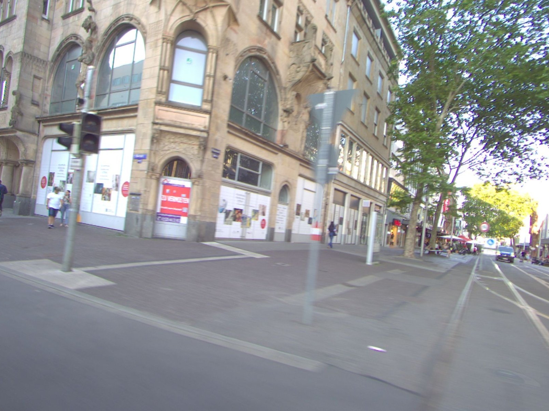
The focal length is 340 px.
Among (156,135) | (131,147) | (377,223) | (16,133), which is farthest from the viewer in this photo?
(16,133)

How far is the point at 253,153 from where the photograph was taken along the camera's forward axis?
55.3ft

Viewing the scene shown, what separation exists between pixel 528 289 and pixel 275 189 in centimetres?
1223

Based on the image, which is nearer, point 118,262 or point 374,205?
point 118,262

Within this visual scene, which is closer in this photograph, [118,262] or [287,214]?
[118,262]

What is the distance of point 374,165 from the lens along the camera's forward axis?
3354cm

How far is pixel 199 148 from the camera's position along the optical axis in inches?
520

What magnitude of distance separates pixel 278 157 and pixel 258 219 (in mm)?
3547

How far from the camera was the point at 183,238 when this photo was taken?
13.9 m

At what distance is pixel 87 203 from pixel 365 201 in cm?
2342

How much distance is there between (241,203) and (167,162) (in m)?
4.31

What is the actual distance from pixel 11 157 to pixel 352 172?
23843mm

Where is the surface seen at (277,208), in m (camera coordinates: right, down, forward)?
(0.12, 0.15, 18.84)

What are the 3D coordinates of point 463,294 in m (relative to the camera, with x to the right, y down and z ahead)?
(5.99, 2.72, 10.90)

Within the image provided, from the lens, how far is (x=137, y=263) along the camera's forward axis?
8.56 m

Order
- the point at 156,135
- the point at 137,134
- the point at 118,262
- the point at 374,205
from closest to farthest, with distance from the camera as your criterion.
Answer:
1. the point at 118,262
2. the point at 156,135
3. the point at 137,134
4. the point at 374,205

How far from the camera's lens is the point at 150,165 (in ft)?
42.6

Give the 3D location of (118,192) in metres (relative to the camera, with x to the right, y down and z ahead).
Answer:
(-6.75, -0.54, 14.49)

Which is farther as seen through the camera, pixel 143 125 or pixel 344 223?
pixel 344 223

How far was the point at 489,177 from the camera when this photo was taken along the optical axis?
110 feet

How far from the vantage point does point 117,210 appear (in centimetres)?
1445

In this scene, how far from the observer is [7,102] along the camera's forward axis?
18.9m

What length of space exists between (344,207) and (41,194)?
21184mm
